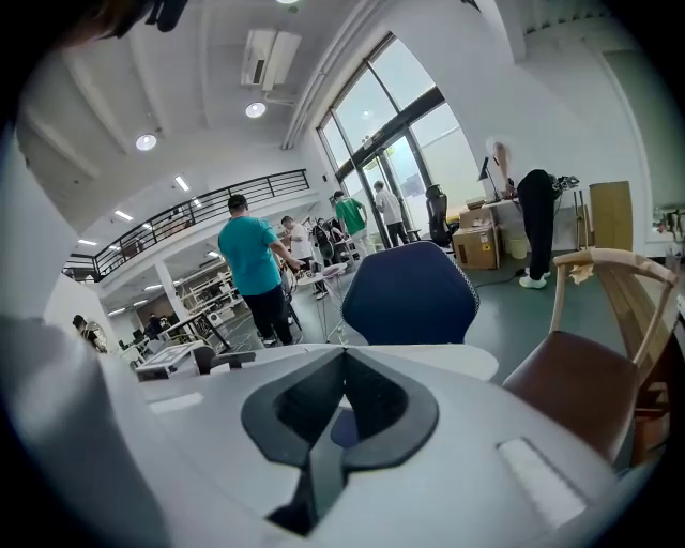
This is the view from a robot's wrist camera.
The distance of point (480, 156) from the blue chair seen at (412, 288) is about 2.4 m.
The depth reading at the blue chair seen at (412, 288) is 0.5 m.
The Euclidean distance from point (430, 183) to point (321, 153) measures 3.3 m.
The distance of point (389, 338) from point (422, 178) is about 3.0 m.
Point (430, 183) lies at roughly 2.5 m from the camera.
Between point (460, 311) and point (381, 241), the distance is 3.7 m.
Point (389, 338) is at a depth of 0.5 m.
